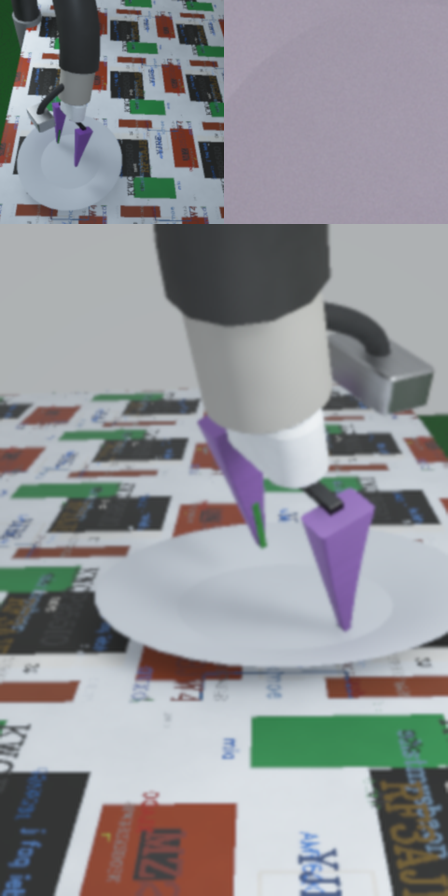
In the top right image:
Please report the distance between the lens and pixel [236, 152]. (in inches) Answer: 6 inches
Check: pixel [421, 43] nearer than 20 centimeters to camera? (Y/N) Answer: Y
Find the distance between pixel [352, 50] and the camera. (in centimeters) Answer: 15 centimeters
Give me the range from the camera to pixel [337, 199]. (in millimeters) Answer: 149 millimeters
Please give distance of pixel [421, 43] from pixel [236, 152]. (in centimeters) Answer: 6 centimeters
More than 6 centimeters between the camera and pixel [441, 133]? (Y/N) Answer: Y
